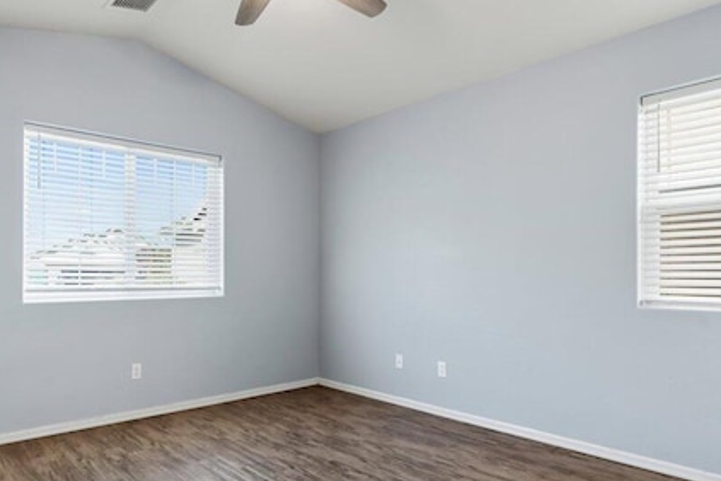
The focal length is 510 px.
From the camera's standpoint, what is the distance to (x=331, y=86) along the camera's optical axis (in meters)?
4.55

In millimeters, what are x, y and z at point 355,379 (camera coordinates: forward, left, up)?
(5096, 67, -1416)

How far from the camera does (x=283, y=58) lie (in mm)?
4172

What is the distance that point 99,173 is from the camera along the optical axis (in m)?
3.95

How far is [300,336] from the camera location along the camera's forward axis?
5.29 metres

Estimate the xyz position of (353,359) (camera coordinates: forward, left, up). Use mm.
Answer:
(5129, 86, -1213)

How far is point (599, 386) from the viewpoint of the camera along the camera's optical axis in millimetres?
3542

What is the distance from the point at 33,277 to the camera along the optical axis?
139 inches

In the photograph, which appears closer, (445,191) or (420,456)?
(420,456)

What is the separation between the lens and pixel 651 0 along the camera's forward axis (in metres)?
3.24

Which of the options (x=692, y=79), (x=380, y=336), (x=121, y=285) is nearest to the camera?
(x=692, y=79)

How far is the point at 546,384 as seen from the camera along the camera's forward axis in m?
3.78

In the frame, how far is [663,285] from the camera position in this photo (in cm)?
341

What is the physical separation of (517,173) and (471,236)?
23.4 inches

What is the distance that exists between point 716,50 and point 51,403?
4.91m

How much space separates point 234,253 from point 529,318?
2.63 meters

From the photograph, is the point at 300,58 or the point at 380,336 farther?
the point at 380,336

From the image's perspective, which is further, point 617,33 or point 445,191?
point 445,191

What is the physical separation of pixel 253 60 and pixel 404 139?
1.52 m

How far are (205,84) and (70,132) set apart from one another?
4.32 ft

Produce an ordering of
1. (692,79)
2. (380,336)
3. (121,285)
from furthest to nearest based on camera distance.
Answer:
1. (380,336)
2. (121,285)
3. (692,79)

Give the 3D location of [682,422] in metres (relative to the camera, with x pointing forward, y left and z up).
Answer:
(3.20, -1.88, -1.09)

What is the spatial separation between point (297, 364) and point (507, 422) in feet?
7.19
